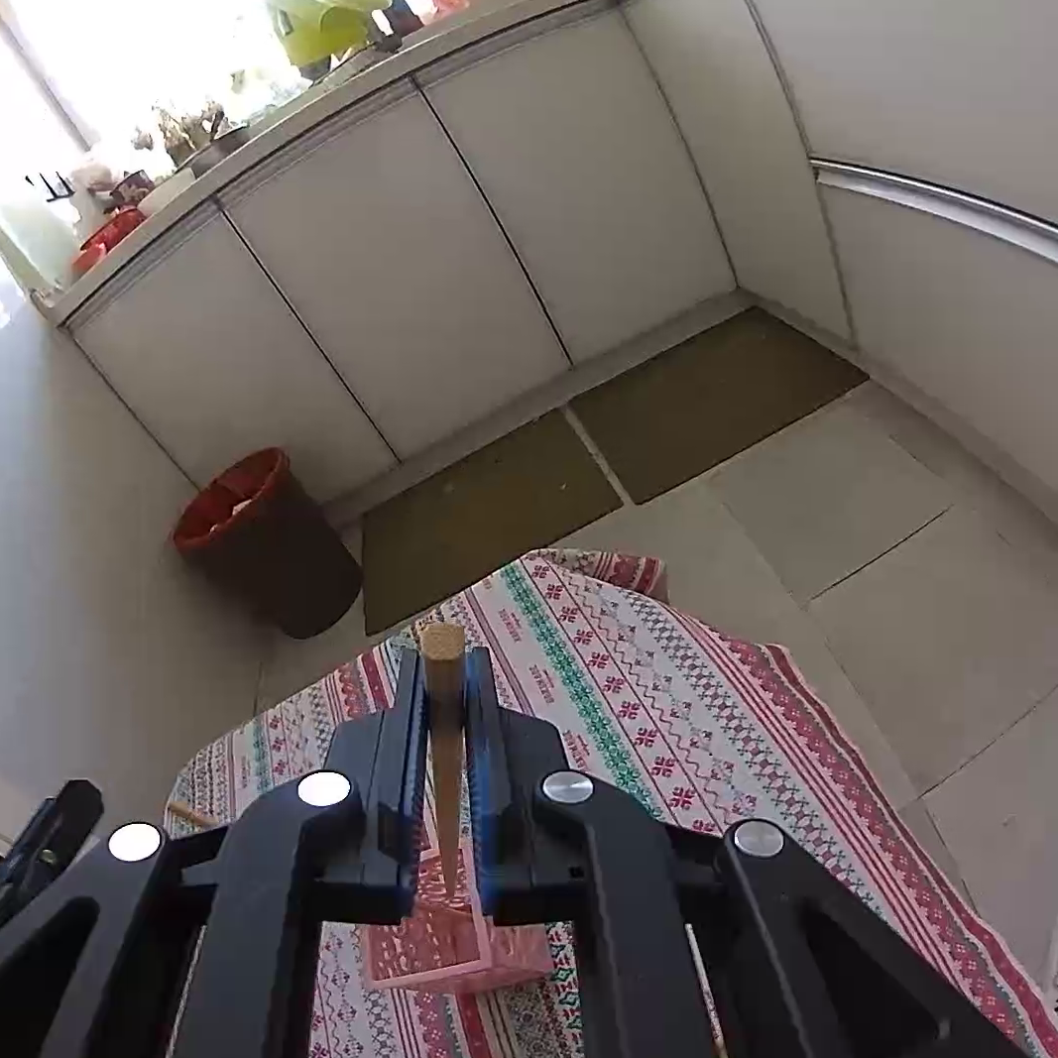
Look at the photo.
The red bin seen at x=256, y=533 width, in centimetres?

23.5

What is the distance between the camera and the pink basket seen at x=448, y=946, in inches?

12.8

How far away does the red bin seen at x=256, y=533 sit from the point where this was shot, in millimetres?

995

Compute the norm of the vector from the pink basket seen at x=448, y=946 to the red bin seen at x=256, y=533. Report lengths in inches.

30.9

